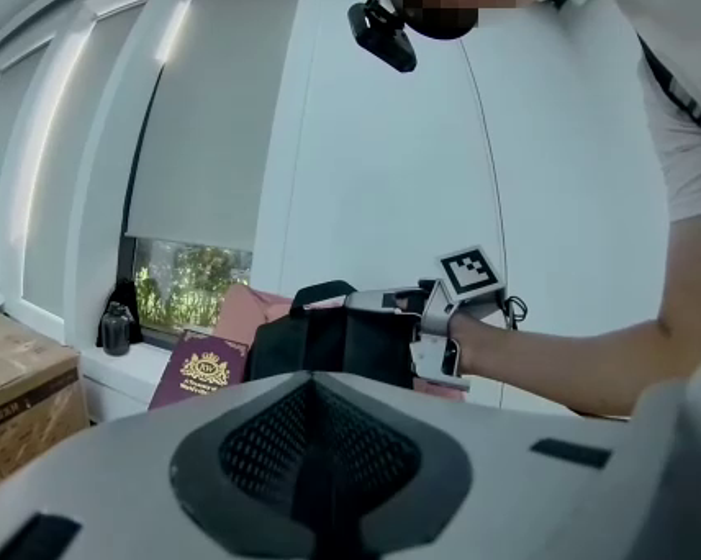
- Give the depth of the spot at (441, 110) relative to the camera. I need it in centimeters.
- 77.1 cm
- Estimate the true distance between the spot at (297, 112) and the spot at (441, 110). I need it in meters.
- 0.526 m
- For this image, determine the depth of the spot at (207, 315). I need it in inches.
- 43.8 in
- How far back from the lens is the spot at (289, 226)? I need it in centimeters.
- 75.8 cm
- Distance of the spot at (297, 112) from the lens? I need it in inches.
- 27.9 in
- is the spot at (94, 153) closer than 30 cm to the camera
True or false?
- false
